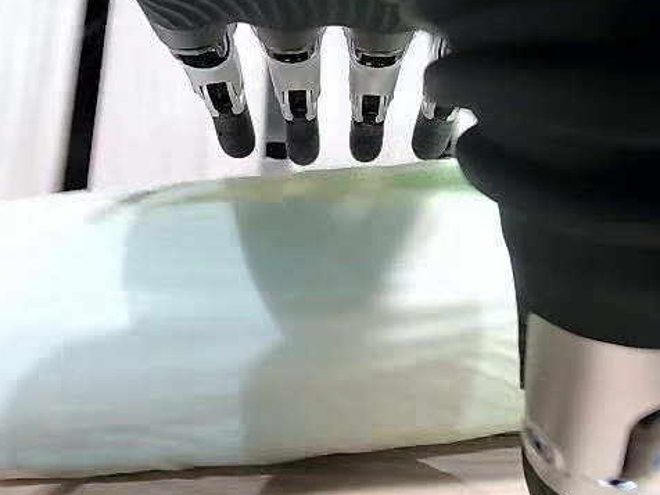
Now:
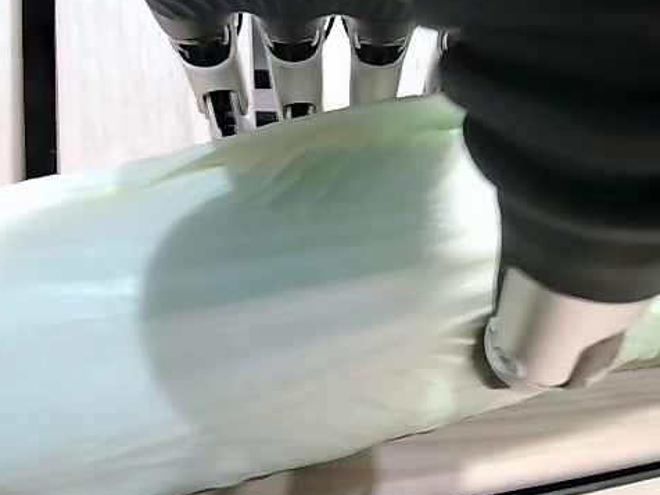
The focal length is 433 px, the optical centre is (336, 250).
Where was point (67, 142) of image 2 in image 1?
[98, 172]
